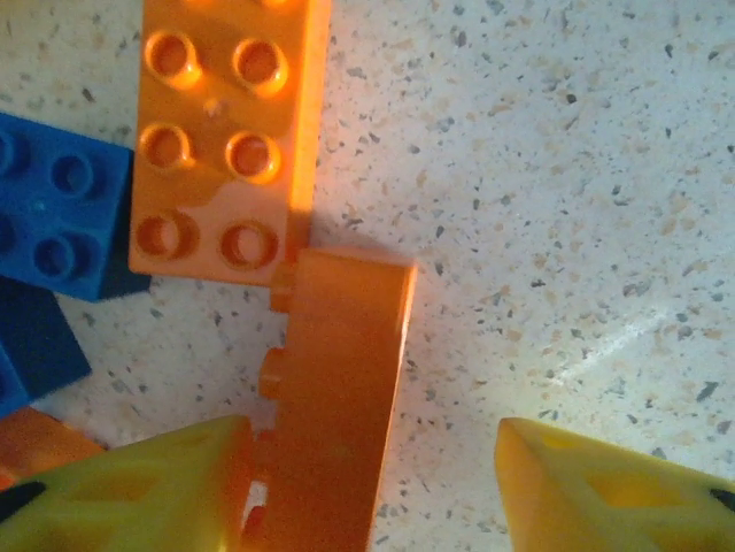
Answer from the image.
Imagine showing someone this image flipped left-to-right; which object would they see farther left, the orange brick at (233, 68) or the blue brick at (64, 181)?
The orange brick.

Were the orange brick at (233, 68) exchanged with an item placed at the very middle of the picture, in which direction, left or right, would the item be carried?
Left.

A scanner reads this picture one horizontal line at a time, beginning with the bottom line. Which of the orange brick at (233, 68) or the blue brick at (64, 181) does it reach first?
The blue brick.

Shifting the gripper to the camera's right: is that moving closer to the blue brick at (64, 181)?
No.

